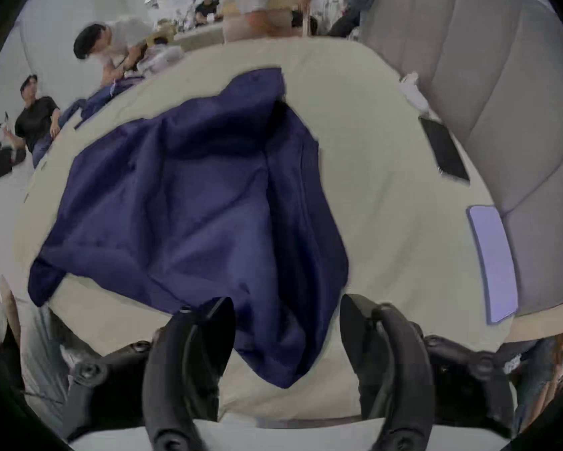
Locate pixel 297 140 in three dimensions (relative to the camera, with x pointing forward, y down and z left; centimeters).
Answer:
(22.1, -10.7, -1.9)

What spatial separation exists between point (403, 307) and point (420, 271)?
0.134ft

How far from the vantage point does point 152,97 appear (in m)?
0.35

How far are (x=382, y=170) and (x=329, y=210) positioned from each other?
9.3 centimetres

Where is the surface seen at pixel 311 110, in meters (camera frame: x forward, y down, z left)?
(0.259, -0.180, -0.047)

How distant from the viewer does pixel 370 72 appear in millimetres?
330

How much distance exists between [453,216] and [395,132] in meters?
0.15

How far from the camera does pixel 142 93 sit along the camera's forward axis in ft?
1.23

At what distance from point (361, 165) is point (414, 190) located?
7.4cm

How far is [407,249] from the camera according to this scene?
0.538ft

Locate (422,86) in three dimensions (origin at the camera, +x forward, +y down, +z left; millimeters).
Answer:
(256, -293, -303)

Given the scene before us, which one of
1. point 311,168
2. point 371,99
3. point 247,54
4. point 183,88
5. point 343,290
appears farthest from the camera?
point 247,54

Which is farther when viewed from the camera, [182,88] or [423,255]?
[182,88]

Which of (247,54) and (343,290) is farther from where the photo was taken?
(247,54)

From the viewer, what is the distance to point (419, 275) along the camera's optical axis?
0.15 metres

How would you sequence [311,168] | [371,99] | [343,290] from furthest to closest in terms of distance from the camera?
[371,99]
[311,168]
[343,290]

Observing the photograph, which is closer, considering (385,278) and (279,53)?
(385,278)

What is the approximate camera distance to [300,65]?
348mm

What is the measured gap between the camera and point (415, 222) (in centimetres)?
17.5

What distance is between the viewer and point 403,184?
0.20m

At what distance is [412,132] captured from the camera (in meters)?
0.23

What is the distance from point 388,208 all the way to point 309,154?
11.0 centimetres

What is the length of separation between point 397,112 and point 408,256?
0.859ft
